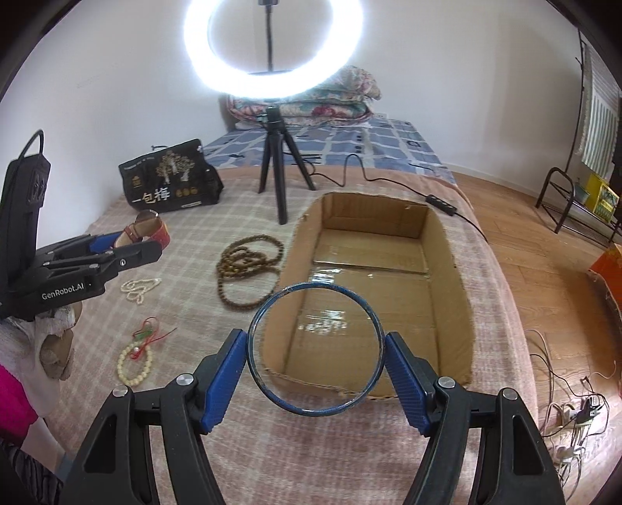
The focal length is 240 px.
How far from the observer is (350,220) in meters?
0.349

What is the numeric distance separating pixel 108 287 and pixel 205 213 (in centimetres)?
24.1

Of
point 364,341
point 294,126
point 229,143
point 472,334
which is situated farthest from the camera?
point 294,126

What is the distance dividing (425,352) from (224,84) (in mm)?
451

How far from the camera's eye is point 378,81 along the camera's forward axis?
112.3cm

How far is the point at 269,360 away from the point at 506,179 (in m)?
2.029

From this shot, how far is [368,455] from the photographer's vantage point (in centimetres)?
15.4

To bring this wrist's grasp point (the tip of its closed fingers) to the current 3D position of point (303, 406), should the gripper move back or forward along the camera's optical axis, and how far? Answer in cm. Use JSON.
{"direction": "forward", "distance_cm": 6.5}

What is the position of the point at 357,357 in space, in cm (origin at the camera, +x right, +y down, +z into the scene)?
(4.4, 8.5, 21.9)

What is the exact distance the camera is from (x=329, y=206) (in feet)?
1.115

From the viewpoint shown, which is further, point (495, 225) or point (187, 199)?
point (495, 225)

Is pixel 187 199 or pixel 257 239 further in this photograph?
pixel 187 199

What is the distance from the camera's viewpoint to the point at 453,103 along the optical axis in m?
1.074

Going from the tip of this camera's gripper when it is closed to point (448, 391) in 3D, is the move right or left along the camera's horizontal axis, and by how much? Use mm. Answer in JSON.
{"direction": "right", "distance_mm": 44}

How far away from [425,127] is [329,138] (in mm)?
915

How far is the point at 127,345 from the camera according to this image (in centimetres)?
23.1

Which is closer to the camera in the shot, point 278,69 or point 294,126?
point 278,69

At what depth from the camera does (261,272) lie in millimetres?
313

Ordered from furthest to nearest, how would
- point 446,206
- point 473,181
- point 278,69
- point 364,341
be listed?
1. point 473,181
2. point 446,206
3. point 278,69
4. point 364,341

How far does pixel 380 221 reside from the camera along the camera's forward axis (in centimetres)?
33.9

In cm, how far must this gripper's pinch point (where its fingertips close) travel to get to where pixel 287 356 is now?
10.5

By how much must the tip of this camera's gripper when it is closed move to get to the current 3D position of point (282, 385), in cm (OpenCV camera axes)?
(-2.5, 5.5, 4.4)

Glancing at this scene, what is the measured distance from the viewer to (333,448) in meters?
0.162

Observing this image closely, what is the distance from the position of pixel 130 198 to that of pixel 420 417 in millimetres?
622

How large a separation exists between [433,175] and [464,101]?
1.156 m

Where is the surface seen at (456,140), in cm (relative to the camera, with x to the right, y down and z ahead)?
(98.8, -89.4, 124.7)

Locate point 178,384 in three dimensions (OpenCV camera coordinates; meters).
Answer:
(-0.046, 0.039, 0.066)
